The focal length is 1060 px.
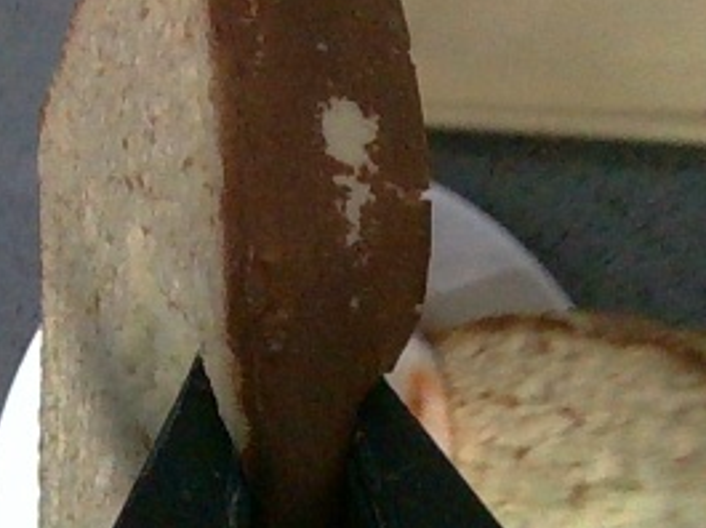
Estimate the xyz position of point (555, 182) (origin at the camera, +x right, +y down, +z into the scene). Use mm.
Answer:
(48, -20, 266)

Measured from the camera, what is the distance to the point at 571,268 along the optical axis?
0.26 m

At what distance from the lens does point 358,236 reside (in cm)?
8.4

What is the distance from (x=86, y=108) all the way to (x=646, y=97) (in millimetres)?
159

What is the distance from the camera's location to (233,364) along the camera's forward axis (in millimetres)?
81

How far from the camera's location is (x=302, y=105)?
0.08 meters

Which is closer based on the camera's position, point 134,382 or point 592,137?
point 134,382

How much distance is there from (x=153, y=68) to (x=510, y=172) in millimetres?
181

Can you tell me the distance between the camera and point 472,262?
0.870 feet

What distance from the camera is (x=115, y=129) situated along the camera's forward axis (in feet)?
0.39

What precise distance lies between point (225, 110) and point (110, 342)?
53 mm

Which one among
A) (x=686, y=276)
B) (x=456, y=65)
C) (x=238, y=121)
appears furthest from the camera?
(x=456, y=65)

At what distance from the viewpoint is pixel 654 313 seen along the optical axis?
0.812ft

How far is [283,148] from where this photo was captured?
3.22 inches

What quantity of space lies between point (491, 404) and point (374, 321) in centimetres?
10.0

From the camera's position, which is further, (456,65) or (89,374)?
(456,65)

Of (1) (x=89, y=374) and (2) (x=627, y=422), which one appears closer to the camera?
(1) (x=89, y=374)

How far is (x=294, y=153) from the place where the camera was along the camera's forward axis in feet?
0.27

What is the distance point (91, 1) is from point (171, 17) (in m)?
0.04

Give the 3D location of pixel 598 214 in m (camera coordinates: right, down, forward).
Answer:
(0.056, -0.012, 0.259)

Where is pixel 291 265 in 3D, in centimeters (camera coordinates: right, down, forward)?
(-0.5, 0.0, 8.1)

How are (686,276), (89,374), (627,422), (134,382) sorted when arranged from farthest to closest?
(686,276) → (627,422) → (89,374) → (134,382)

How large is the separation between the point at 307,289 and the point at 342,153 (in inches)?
0.44
